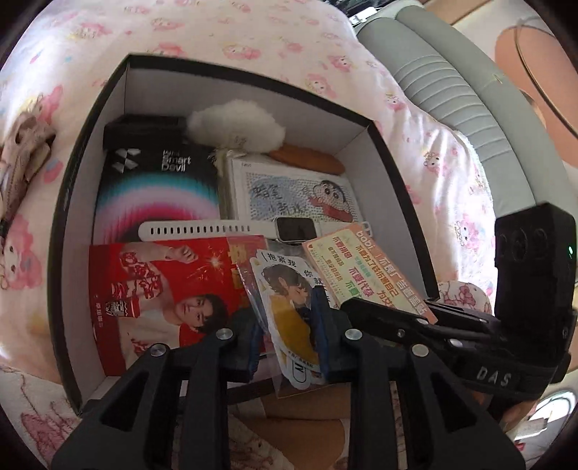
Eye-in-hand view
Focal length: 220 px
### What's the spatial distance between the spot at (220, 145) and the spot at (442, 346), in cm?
Somewhere around 22.6 cm.

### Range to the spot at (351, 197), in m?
Roughly 0.272 m.

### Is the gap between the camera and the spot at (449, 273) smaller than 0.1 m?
no

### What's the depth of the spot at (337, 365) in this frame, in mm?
I'd estimate 66 mm.

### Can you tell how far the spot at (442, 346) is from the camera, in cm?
It's about 7.3 cm away.

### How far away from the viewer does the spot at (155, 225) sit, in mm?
Roughly 138 mm from the viewpoint.

